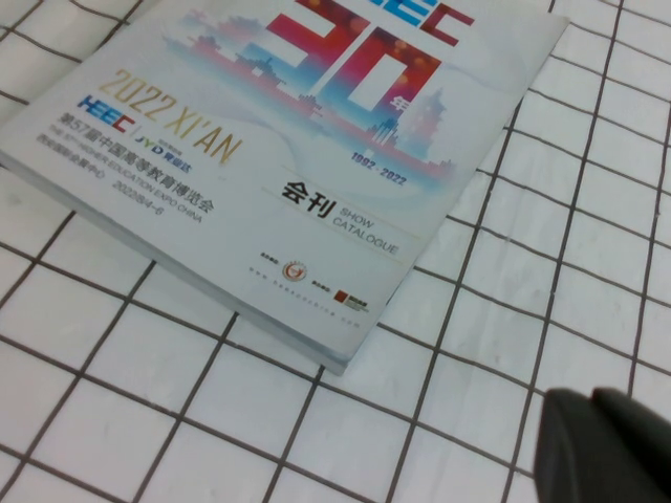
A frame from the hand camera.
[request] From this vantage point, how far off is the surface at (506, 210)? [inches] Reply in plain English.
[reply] I'd say 14.1 in.
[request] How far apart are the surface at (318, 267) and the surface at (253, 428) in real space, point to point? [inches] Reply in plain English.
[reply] roughly 3.2 in
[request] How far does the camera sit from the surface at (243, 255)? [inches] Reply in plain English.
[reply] Roughly 12.0 in.
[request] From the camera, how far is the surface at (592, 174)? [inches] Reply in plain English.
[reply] Its depth is about 15.1 in.
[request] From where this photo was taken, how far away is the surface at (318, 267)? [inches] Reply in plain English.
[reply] The surface at (318, 267) sits about 12.0 in away.
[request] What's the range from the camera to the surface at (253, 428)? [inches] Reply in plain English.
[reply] Looks like 10.9 in.
